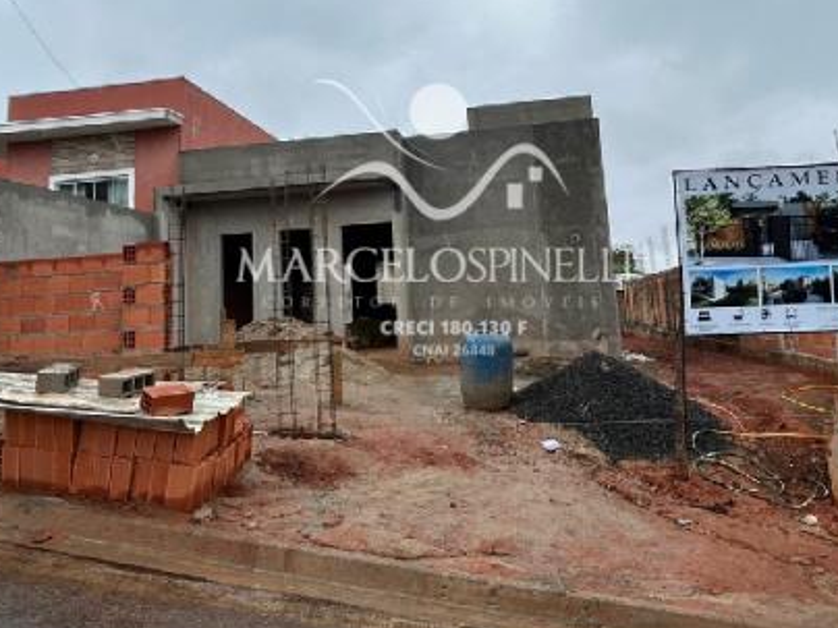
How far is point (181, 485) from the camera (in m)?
5.26
